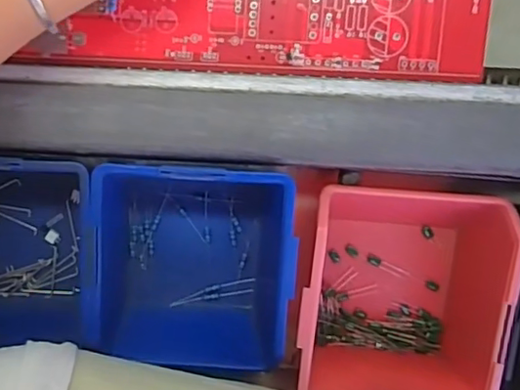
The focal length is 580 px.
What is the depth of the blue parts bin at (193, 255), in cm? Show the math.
Edge pixels: (96, 267), (296, 267)
Real size ≈ 13.0 cm
Size in pixels = 296 - 96 = 200 px
Depth = focal length × real size / size in pixels = 580 × 13.0 / 200 = 37.7 cm
